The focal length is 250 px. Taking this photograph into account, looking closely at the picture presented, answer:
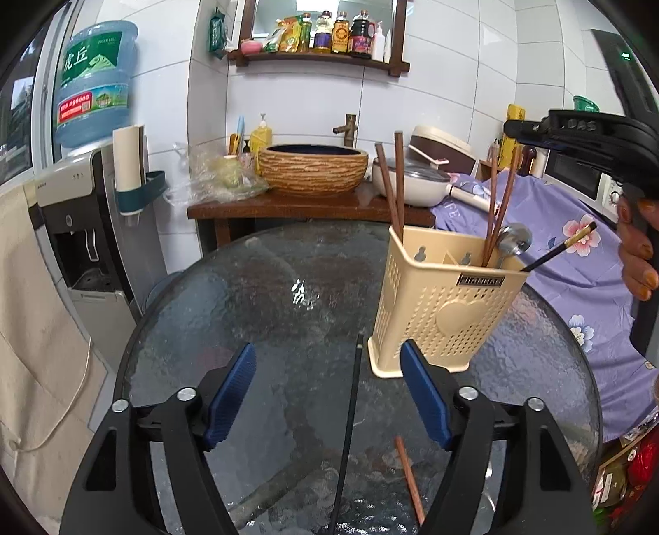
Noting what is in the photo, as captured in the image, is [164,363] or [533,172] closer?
[164,363]

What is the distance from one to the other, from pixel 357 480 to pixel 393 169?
782 mm

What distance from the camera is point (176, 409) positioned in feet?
0.203

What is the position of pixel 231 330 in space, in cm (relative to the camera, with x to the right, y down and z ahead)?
(-13.0, 7.1, 31.4)

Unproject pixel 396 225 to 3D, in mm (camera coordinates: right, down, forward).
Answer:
(63, -48, 226)

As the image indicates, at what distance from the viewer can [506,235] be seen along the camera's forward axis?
234 millimetres

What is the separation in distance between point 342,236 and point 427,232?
1.118 ft

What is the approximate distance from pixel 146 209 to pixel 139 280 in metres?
0.236

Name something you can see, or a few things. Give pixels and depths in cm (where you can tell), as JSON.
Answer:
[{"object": "white pot", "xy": [412, 181], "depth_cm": 71.6}, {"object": "woven basin", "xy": [313, 168], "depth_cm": 68.7}, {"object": "round glass table", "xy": [267, 288]}, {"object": "cream perforated utensil holder", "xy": [442, 305], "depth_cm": 20.7}, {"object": "water dispenser", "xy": [82, 184]}, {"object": "brown chopstick", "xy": [407, 477], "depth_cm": 17.3}]

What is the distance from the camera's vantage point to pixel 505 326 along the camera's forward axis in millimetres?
352

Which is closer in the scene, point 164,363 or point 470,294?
point 470,294

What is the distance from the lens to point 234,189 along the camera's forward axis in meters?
0.724

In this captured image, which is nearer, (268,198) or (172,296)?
(172,296)

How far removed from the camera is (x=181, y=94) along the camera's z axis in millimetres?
511

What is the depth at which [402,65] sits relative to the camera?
77.4 centimetres

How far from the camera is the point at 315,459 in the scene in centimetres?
18.9

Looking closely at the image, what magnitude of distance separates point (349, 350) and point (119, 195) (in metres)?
0.665

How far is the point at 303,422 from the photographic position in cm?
22.2
